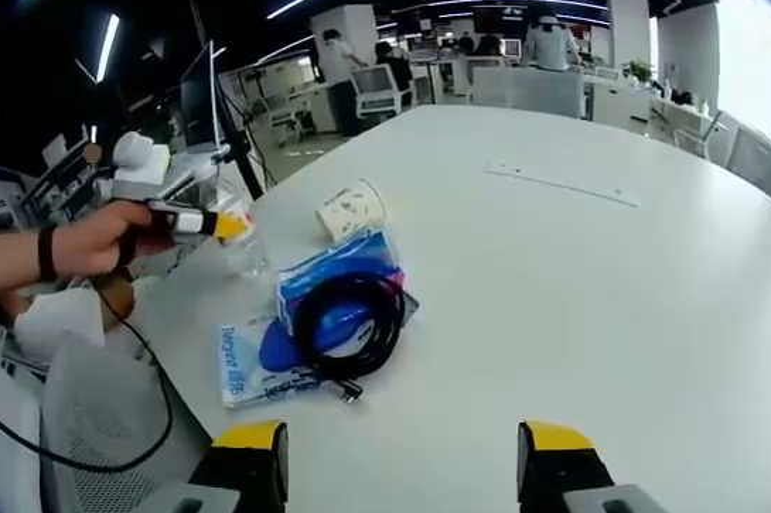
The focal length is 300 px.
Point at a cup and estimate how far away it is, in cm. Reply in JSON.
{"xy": [357, 208], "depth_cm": 38.3}
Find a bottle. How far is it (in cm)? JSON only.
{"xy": [246, 255], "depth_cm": 36.1}
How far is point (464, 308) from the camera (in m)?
0.292
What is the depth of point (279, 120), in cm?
369.8
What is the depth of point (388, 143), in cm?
71.0
